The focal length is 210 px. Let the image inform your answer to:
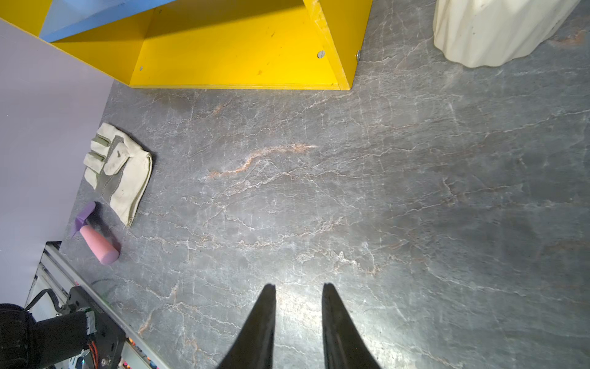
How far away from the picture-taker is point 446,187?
6.99 inches

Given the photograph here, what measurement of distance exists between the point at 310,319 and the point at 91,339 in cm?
39.0

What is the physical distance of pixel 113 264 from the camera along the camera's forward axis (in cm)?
36.8

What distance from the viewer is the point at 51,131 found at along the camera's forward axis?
455 millimetres

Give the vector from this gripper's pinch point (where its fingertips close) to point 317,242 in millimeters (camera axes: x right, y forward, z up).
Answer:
(22, 121, -11)

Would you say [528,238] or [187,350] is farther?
[187,350]

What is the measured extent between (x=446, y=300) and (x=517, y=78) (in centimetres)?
17.9

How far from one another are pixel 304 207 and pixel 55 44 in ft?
1.595

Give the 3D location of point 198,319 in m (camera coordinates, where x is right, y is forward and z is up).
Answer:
(-0.124, 0.264, -0.167)

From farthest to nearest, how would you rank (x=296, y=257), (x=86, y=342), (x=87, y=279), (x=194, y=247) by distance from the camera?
(x=87, y=279) > (x=86, y=342) > (x=194, y=247) > (x=296, y=257)

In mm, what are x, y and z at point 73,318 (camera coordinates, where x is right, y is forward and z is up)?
(-358, 332, -208)

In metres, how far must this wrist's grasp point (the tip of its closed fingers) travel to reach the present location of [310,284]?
0.127

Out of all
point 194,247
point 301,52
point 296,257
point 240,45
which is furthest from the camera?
point 240,45

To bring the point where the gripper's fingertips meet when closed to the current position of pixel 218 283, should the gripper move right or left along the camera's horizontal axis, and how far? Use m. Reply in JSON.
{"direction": "left", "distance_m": 0.099}

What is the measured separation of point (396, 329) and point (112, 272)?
451mm

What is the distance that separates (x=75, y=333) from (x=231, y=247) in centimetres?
30.9

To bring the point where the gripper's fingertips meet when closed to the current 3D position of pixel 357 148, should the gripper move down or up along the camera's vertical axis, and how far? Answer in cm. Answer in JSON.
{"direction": "up", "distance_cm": 8.1}

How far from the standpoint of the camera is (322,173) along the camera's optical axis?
0.750ft

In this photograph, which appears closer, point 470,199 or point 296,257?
point 470,199

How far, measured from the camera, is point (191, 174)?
0.322m

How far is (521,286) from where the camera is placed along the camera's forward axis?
14.7 cm

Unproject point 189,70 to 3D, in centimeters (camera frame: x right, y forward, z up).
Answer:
(-18.6, 35.9, 17.6)

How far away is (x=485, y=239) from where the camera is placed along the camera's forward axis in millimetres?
160

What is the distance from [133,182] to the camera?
38.0 cm

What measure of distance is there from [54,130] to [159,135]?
297 millimetres

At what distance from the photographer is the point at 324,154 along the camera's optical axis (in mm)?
232
